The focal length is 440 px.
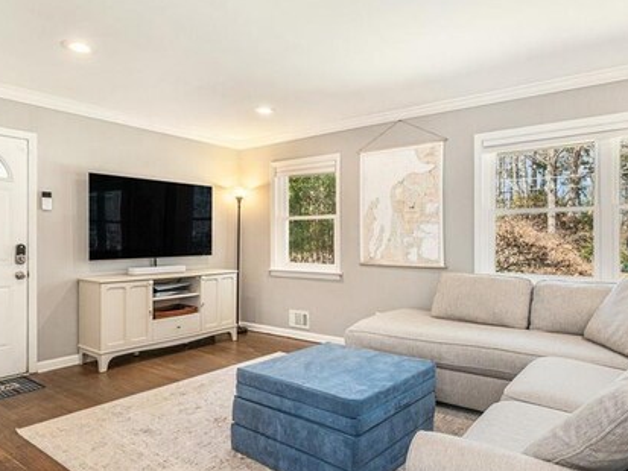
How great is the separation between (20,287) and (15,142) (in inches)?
49.5

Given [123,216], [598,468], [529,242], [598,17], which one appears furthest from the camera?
[123,216]

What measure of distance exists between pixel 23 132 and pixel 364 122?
10.4 ft

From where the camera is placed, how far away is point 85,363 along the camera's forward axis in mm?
4192

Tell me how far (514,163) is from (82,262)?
4.10 m

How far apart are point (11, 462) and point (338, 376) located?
5.92ft

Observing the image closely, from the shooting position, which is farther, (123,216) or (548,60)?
(123,216)

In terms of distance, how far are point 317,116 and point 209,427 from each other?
3.14 meters

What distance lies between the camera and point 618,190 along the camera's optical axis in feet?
11.1

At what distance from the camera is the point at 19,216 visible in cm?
385

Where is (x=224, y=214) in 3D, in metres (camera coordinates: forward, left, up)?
(5.66, 1.14, 0.26)

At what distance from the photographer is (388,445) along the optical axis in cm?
216

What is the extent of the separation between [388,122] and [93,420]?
3.60 metres

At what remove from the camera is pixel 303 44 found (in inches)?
116

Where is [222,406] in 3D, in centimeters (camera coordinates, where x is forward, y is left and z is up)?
(310, 64, -121)

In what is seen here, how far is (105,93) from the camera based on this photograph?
3.92 m

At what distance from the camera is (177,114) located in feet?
15.1

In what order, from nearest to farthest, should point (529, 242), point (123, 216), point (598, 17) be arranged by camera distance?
point (598, 17), point (529, 242), point (123, 216)

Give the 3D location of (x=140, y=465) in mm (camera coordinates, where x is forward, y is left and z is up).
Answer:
(2309, 908, -1209)

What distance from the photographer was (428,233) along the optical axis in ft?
13.8

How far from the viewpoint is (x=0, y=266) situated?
12.3 feet

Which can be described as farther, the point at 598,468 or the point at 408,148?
the point at 408,148

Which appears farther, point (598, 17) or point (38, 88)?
point (38, 88)
